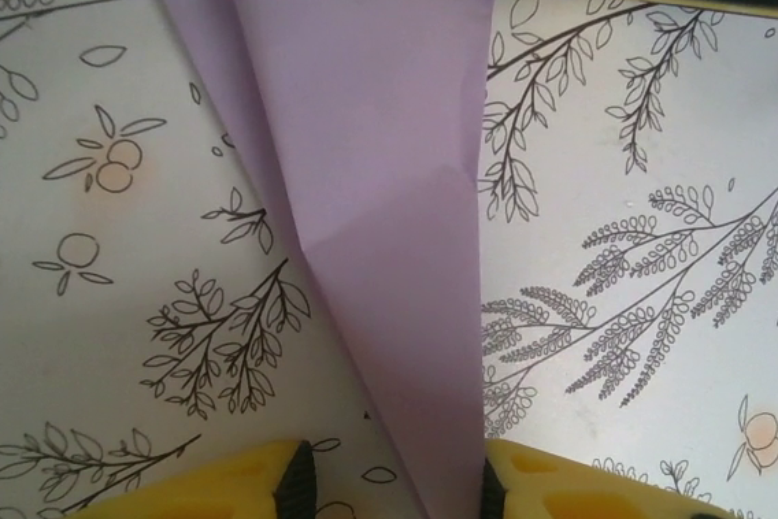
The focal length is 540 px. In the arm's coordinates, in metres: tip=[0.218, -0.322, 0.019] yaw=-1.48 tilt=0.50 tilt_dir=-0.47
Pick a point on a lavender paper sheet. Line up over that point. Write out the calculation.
Lavender paper sheet: pixel (365, 47)
Going straight down, the gripper lands at: (386, 458)
Error right in the image ≈ -0.003 m
Error up in the image ≈ 0.073 m
Image right, in the arm's axes = (cos(yaw), sin(yaw)) = (cos(-1.48), sin(-1.48)) = (0.091, -0.996)
Image up, in the arm's axes = (-sin(yaw), cos(yaw)) = (0.996, 0.091)
Move = error right × image right + error up × image up = -0.003 × (0.091, -0.996) + 0.073 × (0.996, 0.091) = (0.072, 0.010) m
New position = tip + move = (0.218, -0.322) + (0.072, 0.010) = (0.290, -0.312) m
Length of the move = √(0.072² + 0.010²) = 0.073 m
Already lined up (within 0.02 m)? 0.073 ≥ 0.02, so no
